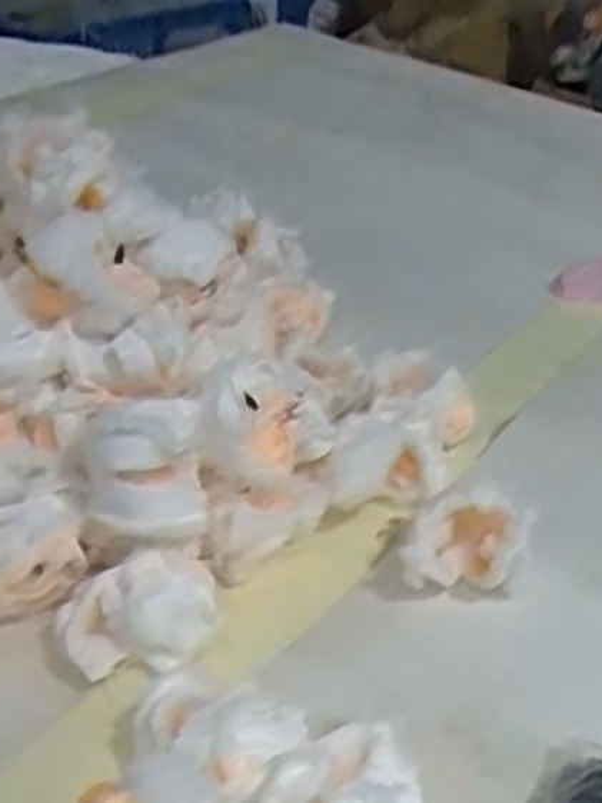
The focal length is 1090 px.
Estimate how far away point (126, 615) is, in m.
0.42
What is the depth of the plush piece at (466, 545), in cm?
49.6
